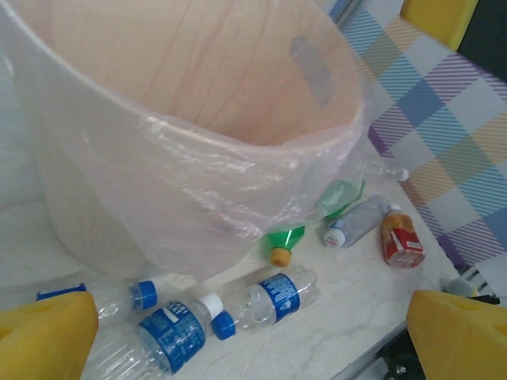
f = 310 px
Input: If the robot grabbed at the view's centre and missed the white-capped bottle at column 154, row 350, on which side of the white-capped bottle at column 154, row 350 did that attempt land, right or left?
A) right
B) left
Output: A
Input: Which way should a virtual pan shift the view, right or left, so that the white-capped bottle at column 154, row 350 drifts toward the edge?
A) right
B) left
Output: A
